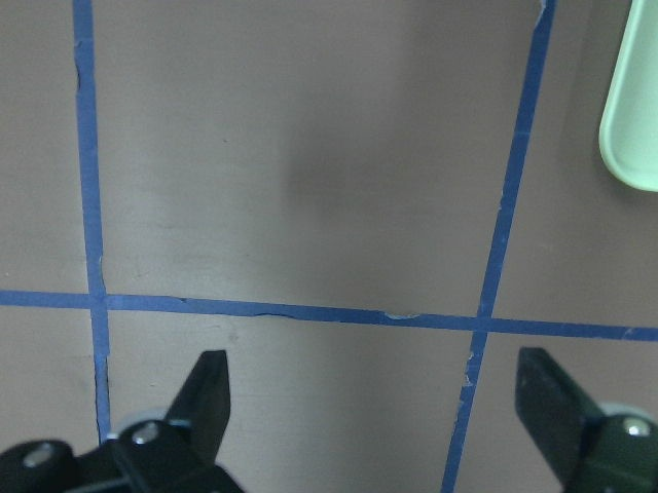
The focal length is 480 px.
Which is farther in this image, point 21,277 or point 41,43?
point 21,277

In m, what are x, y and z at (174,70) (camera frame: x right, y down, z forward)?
(-0.085, -0.091, 0.250)

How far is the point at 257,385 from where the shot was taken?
1.005 ft

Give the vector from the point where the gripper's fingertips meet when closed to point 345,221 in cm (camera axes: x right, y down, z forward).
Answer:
(-0.6, -5.2, 11.9)

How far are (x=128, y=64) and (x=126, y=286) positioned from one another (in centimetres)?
12.4

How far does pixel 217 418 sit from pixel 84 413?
22.7 cm

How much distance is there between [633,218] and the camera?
28.7cm

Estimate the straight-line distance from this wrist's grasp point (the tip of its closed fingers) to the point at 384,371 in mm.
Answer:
156

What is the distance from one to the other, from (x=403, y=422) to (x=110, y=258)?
212 mm

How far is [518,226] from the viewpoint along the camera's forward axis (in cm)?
28.5

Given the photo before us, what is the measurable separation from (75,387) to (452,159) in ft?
0.883

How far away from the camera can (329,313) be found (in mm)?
294

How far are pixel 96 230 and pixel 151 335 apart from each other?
0.071 meters

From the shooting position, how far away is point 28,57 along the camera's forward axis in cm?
24.4

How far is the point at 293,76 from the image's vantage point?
25.4 cm

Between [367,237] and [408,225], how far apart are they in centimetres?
2.5

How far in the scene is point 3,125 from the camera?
25.3 cm

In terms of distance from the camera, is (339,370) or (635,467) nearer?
(635,467)

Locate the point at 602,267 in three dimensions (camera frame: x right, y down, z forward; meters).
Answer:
(0.164, 0.014, 0.296)

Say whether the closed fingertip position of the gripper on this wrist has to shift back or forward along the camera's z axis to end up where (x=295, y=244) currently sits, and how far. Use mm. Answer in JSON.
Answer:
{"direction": "forward", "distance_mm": 122}

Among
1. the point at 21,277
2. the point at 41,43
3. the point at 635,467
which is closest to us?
the point at 635,467

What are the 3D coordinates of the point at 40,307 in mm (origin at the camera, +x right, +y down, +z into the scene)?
(-176, 37, 284)

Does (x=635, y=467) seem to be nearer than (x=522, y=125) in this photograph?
Yes

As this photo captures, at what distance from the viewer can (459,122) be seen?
0.870ft

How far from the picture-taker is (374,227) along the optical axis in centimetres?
28.0

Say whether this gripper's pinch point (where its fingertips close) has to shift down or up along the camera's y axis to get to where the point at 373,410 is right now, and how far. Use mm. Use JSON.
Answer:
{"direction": "down", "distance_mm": 71}

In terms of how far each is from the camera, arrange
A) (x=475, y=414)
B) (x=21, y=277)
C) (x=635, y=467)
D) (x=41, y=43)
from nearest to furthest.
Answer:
1. (x=635, y=467)
2. (x=41, y=43)
3. (x=21, y=277)
4. (x=475, y=414)
